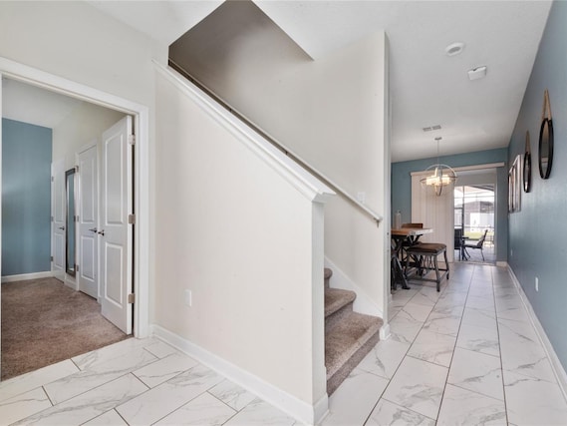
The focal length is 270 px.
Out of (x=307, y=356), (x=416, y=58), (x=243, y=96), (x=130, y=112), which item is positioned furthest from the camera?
(x=243, y=96)

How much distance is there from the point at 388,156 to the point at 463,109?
8.20ft

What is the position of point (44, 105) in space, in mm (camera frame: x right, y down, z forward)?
(-3280, -1480, 3810)

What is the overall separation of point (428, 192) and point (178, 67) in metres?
6.01

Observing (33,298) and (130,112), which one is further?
(33,298)

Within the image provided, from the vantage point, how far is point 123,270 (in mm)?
2328

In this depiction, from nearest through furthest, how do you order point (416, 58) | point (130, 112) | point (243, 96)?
point (130, 112)
point (416, 58)
point (243, 96)

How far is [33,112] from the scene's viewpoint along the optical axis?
4.04 metres

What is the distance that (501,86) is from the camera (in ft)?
10.3

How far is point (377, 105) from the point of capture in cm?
221

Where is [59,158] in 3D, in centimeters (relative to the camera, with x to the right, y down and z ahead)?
(-360, -88, 445)

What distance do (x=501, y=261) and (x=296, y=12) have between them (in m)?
6.29

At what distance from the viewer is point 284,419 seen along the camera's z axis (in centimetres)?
133

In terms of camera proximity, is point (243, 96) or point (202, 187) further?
point (243, 96)

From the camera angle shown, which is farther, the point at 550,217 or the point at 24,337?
the point at 24,337

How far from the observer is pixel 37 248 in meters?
4.53

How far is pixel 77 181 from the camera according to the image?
3.83m

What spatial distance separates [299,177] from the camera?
130 centimetres

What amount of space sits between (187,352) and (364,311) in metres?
1.45

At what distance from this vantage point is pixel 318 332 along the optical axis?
51.7 inches

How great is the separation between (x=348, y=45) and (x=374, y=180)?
1.27 m

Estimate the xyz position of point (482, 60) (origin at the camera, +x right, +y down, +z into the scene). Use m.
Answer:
(2.06, -1.57, 2.64)

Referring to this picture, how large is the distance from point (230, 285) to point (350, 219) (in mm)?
1269
